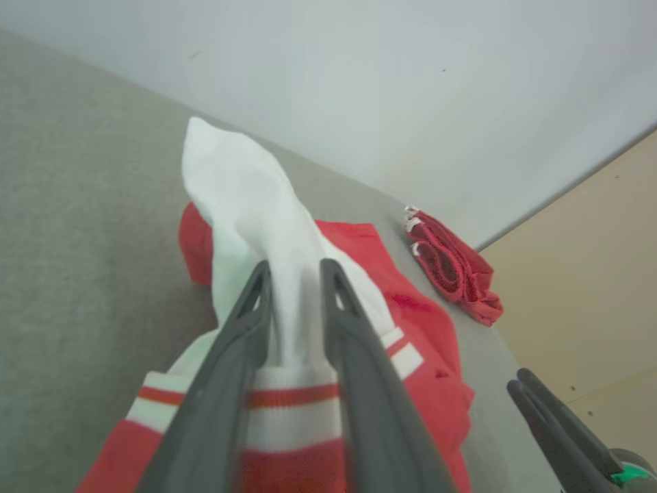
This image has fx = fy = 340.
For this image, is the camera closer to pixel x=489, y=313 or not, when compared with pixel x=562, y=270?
Yes.
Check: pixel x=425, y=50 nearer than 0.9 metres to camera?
Yes.
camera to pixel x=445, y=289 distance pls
Around 0.418 metres.
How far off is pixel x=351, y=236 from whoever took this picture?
Around 0.324 metres.
